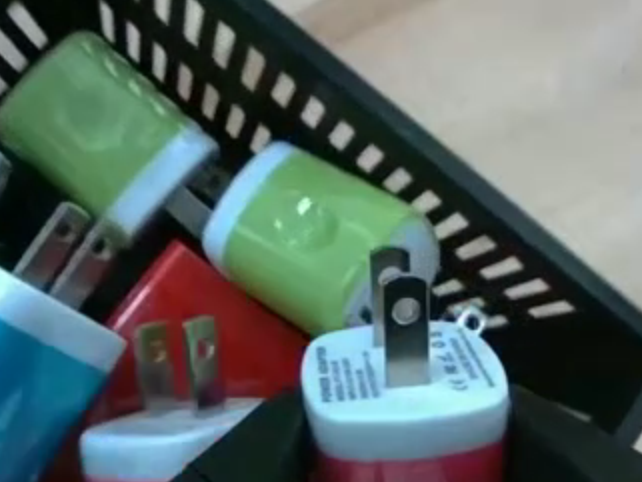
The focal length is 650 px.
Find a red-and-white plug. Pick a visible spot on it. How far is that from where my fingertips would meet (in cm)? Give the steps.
Where the fingertips would meet: at (407, 409), depth ≈ 11.0 cm
Red-and-white plug: at (407, 393), depth ≈ 9.2 cm
Ahead = object depth − fingertip depth = 9.2 − 11.0 = -1.8 cm
Right of the fingertips ≈ -0.2 cm
Down from the fingertips ≈ -0.5 cm
Distance = √(ahead² + right² + down²) = √((-1.8)² + (-0.2)² + (-0.5)²) = 1.9 cm
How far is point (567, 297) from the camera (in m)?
0.123
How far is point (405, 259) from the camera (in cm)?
9.8
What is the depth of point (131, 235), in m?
0.126
